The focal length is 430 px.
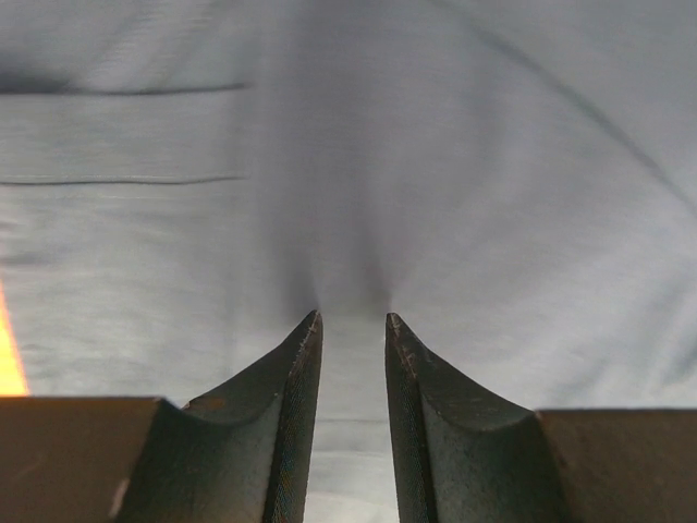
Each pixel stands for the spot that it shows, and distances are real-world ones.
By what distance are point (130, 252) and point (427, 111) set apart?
0.10 metres

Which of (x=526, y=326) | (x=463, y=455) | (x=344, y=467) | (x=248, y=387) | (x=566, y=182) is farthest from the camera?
(x=344, y=467)

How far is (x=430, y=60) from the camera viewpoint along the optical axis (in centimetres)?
11.6

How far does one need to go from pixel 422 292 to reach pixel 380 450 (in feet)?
0.34

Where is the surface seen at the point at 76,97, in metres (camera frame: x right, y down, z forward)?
(-0.073, -0.044, 0.110)

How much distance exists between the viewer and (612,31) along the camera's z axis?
4.62 inches

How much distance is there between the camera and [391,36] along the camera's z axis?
0.366 feet

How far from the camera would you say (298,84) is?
116mm

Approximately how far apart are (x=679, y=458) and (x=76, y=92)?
0.14 m

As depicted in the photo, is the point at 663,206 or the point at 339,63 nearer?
the point at 339,63

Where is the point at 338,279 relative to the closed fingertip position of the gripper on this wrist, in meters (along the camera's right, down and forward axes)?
(-0.005, -0.015, 0.005)

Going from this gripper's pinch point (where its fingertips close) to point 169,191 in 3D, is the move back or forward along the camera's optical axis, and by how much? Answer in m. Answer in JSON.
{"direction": "back", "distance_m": 0.021}

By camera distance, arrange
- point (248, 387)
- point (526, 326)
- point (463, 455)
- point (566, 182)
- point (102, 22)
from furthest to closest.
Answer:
1. point (526, 326)
2. point (566, 182)
3. point (102, 22)
4. point (248, 387)
5. point (463, 455)

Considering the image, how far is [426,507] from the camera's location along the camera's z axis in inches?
2.71

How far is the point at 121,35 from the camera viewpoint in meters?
0.10

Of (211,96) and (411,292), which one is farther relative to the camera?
(411,292)

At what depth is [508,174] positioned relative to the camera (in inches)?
5.45

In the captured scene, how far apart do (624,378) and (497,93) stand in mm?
165

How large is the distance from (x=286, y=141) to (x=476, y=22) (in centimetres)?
6.1

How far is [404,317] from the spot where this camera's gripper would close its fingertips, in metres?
0.03

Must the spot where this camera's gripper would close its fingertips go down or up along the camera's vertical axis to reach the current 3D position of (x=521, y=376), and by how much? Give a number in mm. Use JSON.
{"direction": "down", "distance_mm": 32}

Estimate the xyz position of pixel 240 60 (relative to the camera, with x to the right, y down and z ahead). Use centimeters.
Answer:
(-3.0, -5.3, 11.0)

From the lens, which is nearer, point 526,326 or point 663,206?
point 663,206

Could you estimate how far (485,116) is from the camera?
127 millimetres

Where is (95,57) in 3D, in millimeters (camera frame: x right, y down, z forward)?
(-66, -52, 106)

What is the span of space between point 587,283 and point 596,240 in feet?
0.07

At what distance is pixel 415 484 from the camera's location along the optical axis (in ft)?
0.24
